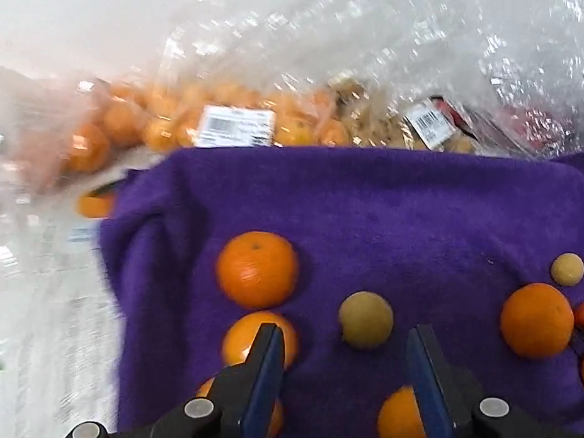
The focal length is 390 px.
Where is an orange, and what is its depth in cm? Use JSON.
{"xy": [403, 423], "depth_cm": 14.1}
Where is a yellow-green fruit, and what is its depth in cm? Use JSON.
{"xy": [365, 320], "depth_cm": 18.5}
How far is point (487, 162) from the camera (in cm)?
28.1
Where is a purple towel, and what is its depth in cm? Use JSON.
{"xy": [416, 215], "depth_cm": 26.9}
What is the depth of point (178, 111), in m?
0.279
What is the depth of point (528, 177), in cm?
28.9
